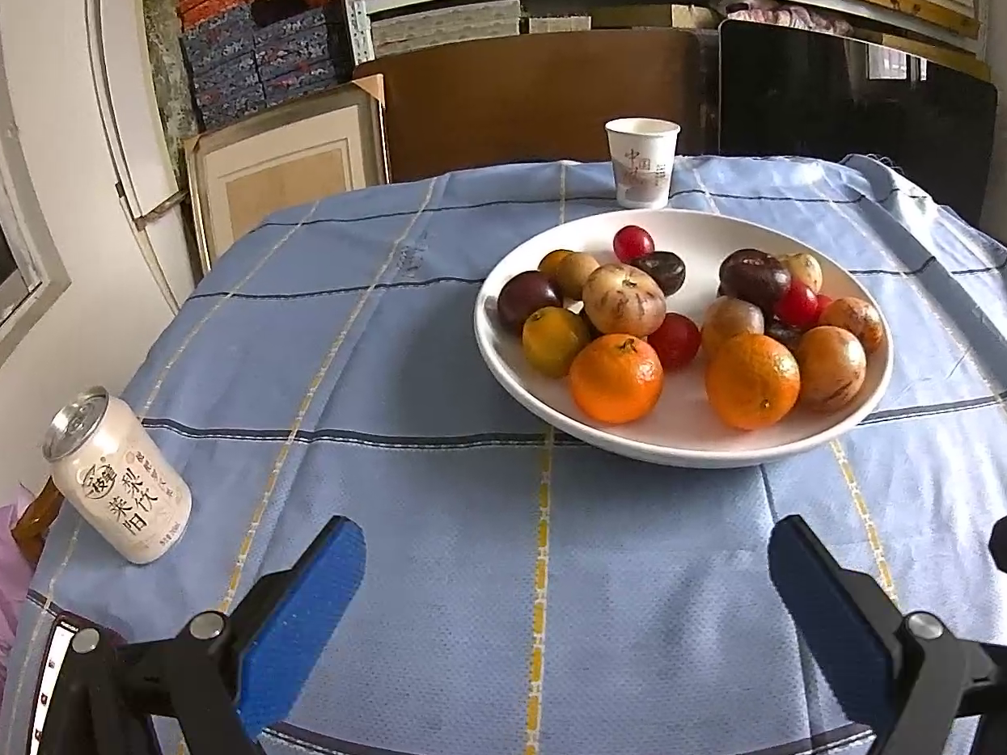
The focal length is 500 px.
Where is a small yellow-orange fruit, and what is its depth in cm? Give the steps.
Location: (555, 340)
Edge pixels: (532, 369), (571, 311)
Apparent span = sqrt((571 - 532)^2 + (369 - 311)^2) = 70 px
True span: about 3.7 cm
Depth = focal length * true span / apparent span = 500 * 3.7 / 70 = 26.4 cm
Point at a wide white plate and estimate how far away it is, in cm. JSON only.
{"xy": [872, 381], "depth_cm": 23.0}
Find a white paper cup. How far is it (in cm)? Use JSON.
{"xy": [642, 162], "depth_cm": 43.5}
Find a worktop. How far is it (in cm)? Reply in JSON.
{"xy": [428, 353], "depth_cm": 31.7}
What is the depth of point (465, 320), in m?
0.343
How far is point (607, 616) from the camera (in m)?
0.187
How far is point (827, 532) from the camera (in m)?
0.204
